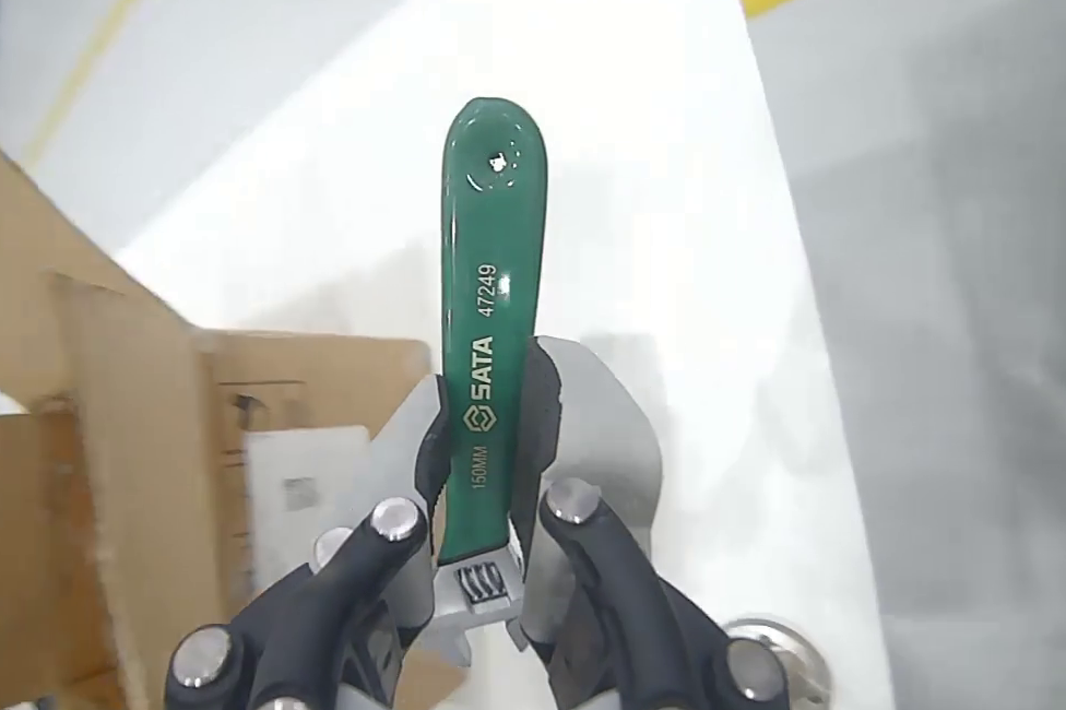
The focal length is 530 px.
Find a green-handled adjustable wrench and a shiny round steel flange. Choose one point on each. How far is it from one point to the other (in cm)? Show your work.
Green-handled adjustable wrench: at (493, 158), depth ≈ 10.5 cm
Shiny round steel flange: at (808, 675), depth ≈ 22.6 cm
Offset across the image ≈ 22.7 cm
Depth offset = 22.6 - 10.5 = 12.1 cm
Total distance = sqrt(offset across the image^2 + depth offset^2) = sqrt(22.7^2 + 12.1^2) = 25.7 cm
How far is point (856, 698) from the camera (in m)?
0.221
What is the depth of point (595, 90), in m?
0.281
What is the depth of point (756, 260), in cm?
23.9
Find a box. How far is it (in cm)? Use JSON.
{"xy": [51, 547], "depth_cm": 42.3}
